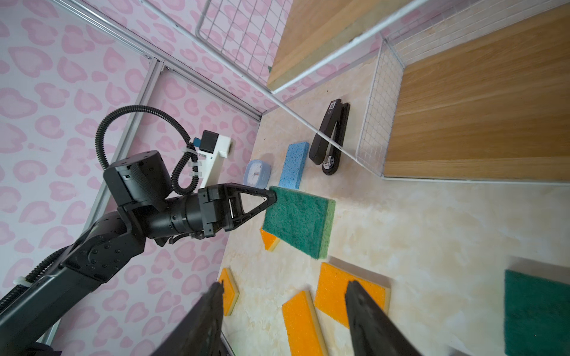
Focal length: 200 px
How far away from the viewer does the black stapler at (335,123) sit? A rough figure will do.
43 cm
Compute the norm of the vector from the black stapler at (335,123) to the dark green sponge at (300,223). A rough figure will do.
25 cm
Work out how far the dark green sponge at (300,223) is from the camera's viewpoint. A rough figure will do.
27 cm
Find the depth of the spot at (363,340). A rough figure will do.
8 cm
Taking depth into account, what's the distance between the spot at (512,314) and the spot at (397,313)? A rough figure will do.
11 cm
